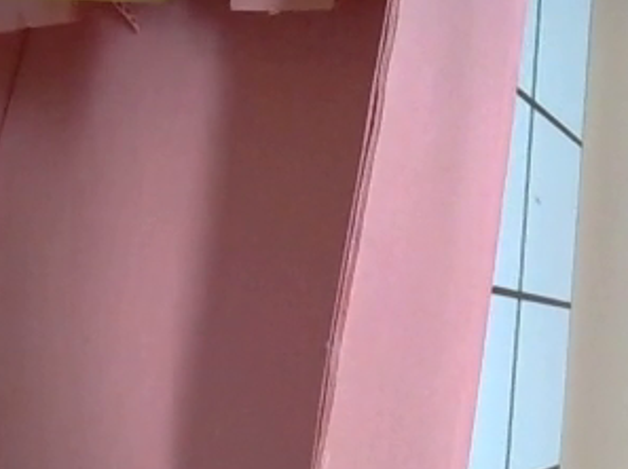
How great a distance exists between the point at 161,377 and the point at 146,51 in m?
0.075

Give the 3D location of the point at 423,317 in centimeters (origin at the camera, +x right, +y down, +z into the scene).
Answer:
(1.4, 1.1, 10.4)

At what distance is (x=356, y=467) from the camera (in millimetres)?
89

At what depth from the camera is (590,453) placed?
0.526 metres

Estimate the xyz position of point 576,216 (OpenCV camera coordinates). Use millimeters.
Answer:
(163, -11, 524)

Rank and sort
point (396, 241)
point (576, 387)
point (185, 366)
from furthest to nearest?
point (576, 387) > point (185, 366) > point (396, 241)

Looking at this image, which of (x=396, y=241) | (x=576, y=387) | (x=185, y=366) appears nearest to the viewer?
(x=396, y=241)

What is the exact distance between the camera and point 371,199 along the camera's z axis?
0.299 feet

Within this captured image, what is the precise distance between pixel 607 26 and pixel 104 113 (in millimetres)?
441

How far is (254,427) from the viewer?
166mm

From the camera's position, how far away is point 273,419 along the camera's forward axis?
0.540 ft

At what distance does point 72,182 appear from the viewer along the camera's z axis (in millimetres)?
195

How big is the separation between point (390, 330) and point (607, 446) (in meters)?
0.480

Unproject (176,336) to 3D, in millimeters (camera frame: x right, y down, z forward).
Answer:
(-30, 22, 179)

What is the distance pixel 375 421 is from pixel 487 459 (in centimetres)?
32.4

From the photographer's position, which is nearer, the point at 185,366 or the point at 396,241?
the point at 396,241

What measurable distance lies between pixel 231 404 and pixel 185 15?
8.9 cm

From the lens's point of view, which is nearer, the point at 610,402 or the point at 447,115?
the point at 447,115

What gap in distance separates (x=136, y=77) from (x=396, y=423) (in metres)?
0.125

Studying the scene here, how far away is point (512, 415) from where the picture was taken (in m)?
0.425

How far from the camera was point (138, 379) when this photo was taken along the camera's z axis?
181 millimetres

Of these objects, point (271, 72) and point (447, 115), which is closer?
point (447, 115)

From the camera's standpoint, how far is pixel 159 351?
18.0 cm
